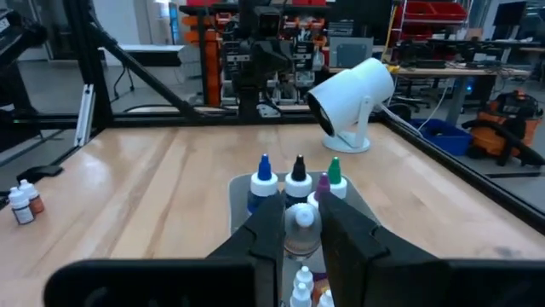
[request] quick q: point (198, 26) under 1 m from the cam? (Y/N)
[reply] N
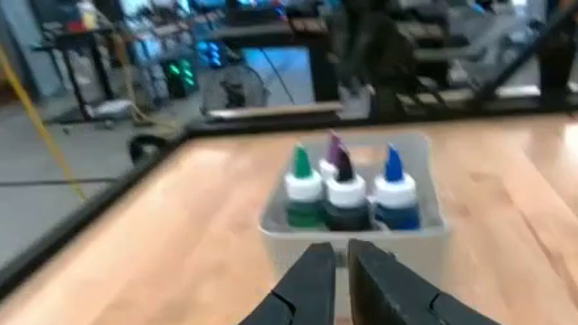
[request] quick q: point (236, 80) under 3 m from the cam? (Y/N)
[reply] N
